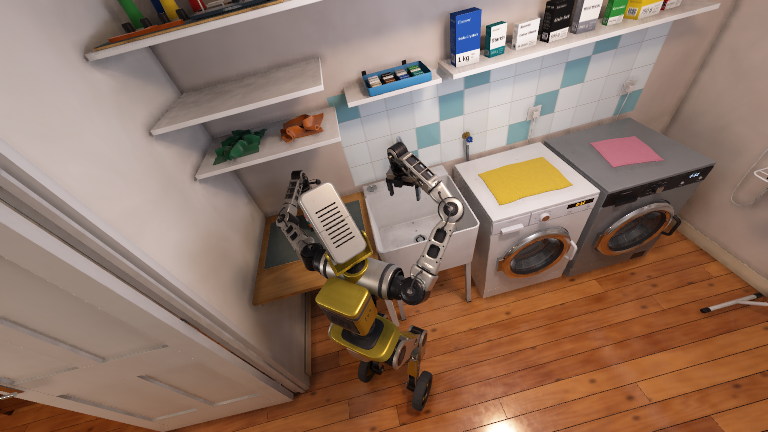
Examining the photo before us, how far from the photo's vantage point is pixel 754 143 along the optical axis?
1640 mm

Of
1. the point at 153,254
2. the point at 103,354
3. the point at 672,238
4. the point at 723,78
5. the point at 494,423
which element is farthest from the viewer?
the point at 672,238

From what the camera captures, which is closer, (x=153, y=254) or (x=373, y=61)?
(x=153, y=254)

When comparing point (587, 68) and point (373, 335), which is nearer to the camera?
point (373, 335)

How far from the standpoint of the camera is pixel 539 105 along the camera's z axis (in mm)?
1744

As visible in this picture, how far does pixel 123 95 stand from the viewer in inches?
39.09

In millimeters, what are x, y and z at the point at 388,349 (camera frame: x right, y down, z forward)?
(18, 526, 1119)

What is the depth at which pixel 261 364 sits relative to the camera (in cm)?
148.2

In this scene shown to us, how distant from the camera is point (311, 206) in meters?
0.878

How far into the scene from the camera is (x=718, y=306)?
1759mm

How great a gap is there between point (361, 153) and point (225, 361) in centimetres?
128.6

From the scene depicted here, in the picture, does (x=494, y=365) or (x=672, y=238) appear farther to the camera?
(x=672, y=238)

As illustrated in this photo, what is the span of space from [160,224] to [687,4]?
8.327 feet

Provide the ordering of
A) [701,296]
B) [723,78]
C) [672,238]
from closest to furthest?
[723,78]
[701,296]
[672,238]

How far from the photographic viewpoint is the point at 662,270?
2001mm

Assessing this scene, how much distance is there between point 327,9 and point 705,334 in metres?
2.727

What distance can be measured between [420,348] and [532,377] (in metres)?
0.774

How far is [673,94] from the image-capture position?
1.896 m

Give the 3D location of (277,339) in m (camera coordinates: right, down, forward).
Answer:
(-0.610, 0.707, 1.625)

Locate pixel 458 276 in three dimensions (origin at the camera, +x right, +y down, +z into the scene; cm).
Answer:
(59.3, 48.2, 226.1)

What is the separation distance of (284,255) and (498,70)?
1.578 metres

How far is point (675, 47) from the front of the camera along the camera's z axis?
5.482 ft

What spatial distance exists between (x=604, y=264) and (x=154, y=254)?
2.607m
